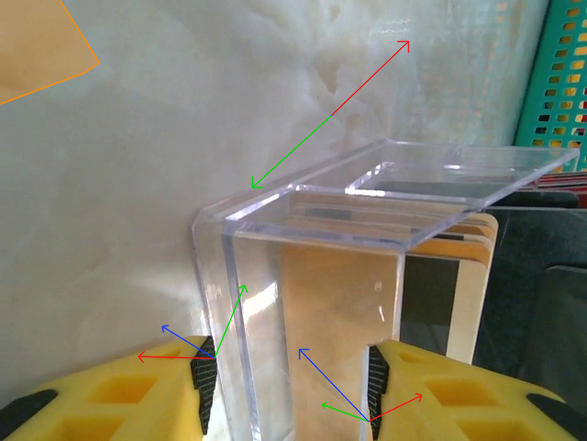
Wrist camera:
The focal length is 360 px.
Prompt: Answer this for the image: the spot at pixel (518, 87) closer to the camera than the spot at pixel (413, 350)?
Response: No

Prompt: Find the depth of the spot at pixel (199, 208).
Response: 0.089 metres

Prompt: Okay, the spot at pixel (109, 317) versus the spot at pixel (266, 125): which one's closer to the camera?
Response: The spot at pixel (109, 317)

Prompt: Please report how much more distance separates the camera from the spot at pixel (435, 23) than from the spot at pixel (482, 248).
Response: 0.074 metres

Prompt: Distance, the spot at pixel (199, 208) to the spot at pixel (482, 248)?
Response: 0.069 metres

